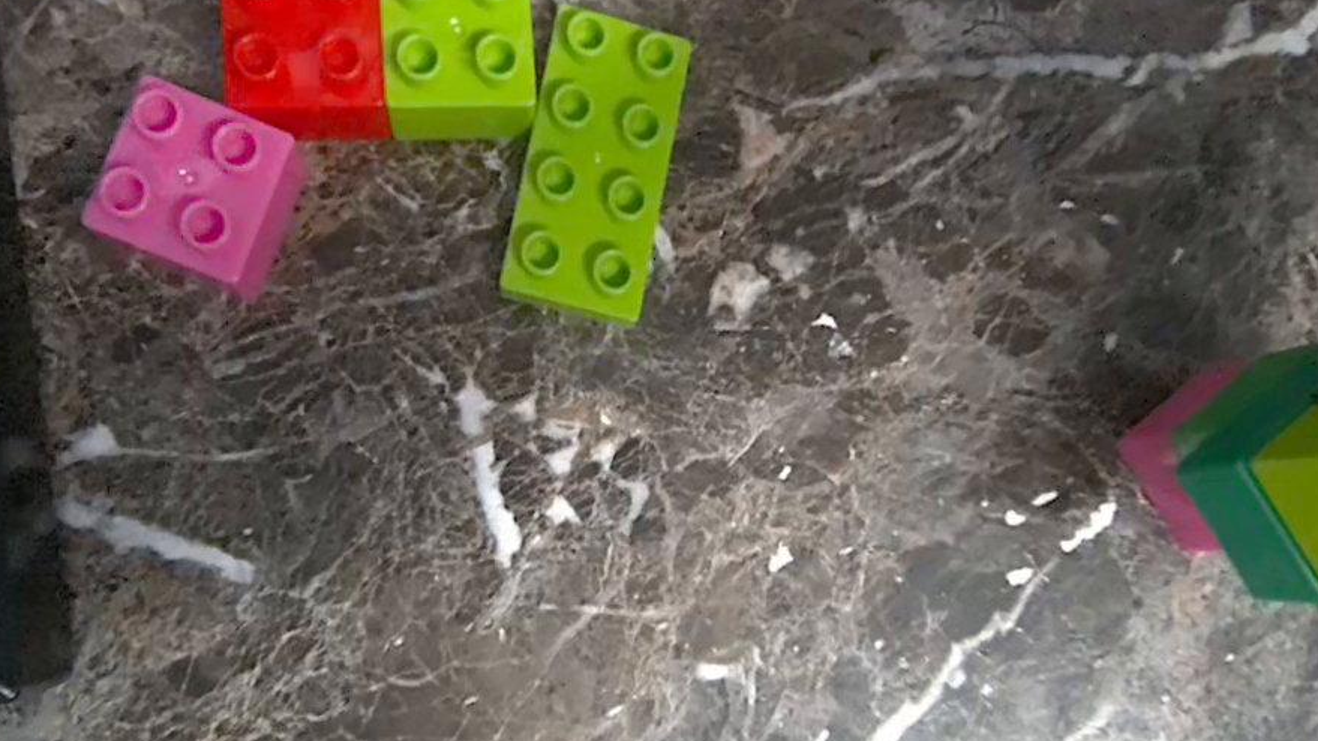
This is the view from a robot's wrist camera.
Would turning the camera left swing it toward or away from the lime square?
toward
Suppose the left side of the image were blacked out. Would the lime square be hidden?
yes
